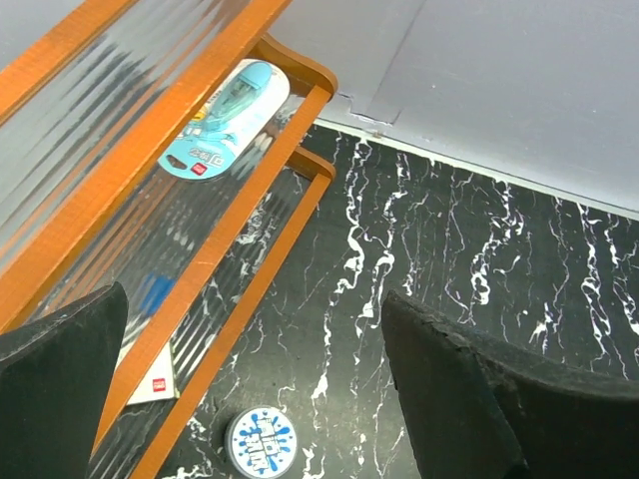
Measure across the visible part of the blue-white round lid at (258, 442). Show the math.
Actual size: about 6.3 cm
Endpoints: (228, 442), (297, 442)
Size in the image = 297 - 228 = 69 px
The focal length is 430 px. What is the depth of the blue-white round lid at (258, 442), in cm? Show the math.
Depth = focal length * actual size / size in the image = 430 * 6.3 / 69 = 39.3 cm
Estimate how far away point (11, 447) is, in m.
0.08
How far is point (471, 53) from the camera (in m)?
0.50
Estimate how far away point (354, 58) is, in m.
0.55
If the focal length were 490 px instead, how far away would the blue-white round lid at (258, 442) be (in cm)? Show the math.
Depth = focal length * actual size / size in the image = 490 * 6.3 / 69 = 44.7 cm
